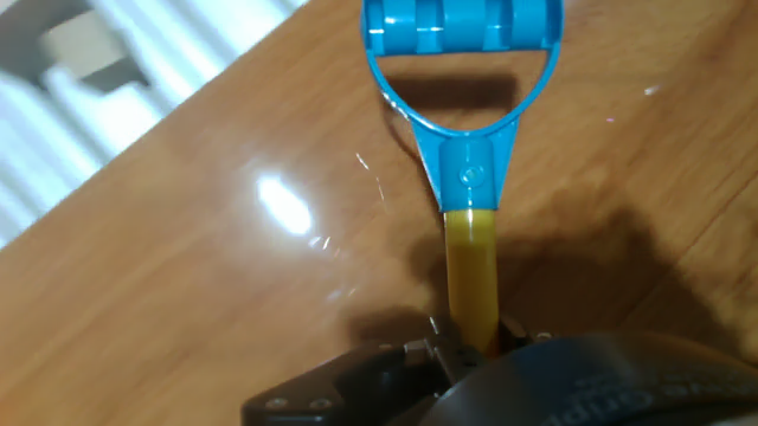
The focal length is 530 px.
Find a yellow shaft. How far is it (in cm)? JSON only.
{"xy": [469, 224], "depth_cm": 16.9}
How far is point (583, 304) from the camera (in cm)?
31.8
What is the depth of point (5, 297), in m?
0.293
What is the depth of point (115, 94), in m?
0.299
